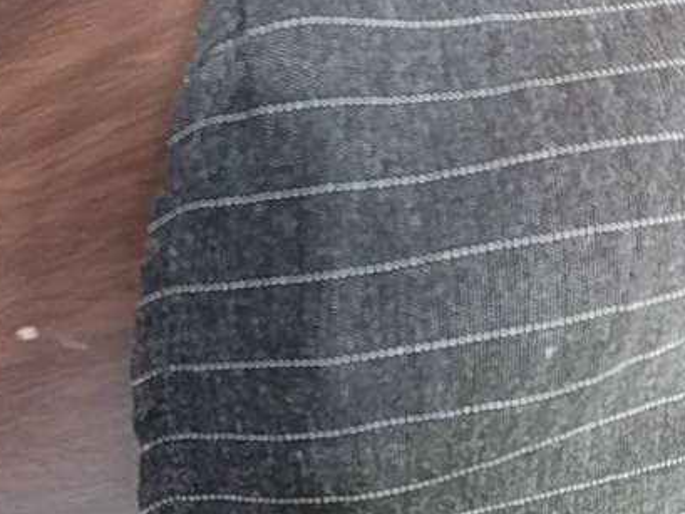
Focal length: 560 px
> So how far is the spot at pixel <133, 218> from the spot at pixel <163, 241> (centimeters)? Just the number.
0.6
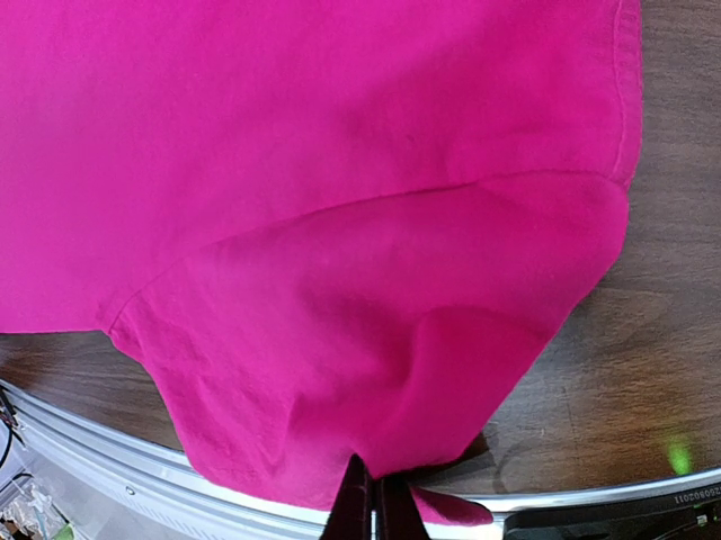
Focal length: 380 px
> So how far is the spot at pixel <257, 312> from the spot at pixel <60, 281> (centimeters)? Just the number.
14.5
